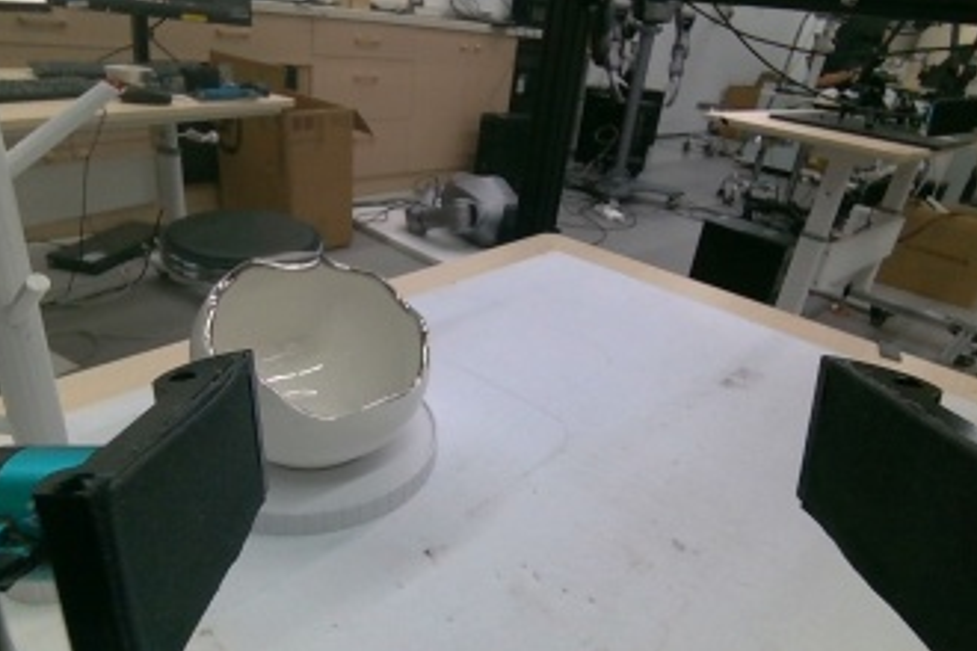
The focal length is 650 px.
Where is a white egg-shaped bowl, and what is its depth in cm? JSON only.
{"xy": [336, 332], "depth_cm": 41.5}
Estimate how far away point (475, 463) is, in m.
0.419
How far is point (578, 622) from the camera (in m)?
0.317
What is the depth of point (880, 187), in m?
2.650
